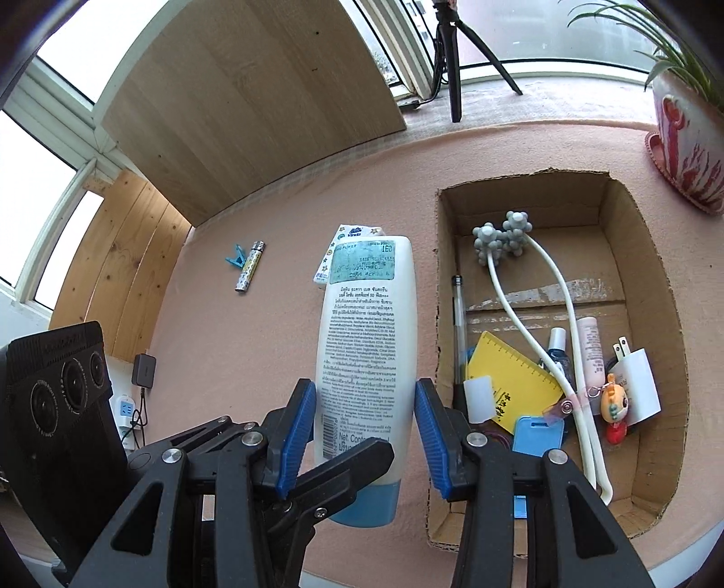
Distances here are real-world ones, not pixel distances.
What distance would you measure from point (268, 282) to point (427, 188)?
23.1 centimetres

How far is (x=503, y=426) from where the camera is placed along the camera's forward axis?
160mm

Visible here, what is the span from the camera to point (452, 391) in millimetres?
173

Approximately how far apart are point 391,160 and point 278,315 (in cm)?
24.9

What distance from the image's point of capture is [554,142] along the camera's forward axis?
0.766 ft

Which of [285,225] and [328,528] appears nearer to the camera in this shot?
[328,528]

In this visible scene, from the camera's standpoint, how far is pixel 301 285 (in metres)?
0.320

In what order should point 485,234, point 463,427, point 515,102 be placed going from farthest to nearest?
point 515,102, point 485,234, point 463,427

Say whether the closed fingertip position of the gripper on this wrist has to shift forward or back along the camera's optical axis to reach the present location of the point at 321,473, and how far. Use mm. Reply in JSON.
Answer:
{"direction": "back", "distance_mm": 50}

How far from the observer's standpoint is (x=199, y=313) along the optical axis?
42.3 centimetres

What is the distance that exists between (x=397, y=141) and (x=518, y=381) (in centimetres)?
35.6

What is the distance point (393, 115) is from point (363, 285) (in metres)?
0.359

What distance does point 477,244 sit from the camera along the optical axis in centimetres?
19.2

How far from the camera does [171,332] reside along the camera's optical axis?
0.460 metres

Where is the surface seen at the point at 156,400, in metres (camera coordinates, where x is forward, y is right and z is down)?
(0.416, -0.405, 0.170)

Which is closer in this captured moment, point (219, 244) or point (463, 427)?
point (463, 427)

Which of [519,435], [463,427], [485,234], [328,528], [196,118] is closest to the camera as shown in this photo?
[463,427]

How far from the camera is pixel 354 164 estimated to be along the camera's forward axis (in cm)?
36.6

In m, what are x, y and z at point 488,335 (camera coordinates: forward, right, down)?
(0.181, 0.087, 0.016)

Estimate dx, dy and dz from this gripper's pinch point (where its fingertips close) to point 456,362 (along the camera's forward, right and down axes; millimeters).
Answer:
(52, 62, -3)

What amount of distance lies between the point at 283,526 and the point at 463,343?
15.7cm

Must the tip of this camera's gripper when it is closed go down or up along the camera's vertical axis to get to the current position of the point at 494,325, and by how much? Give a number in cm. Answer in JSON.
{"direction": "up", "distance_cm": 2.7}

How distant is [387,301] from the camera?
0.381ft

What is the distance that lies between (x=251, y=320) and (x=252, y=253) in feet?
0.340

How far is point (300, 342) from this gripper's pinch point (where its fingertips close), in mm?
176

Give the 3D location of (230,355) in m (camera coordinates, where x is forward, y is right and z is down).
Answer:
(0.347, -0.182, 0.057)

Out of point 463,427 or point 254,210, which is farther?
point 254,210
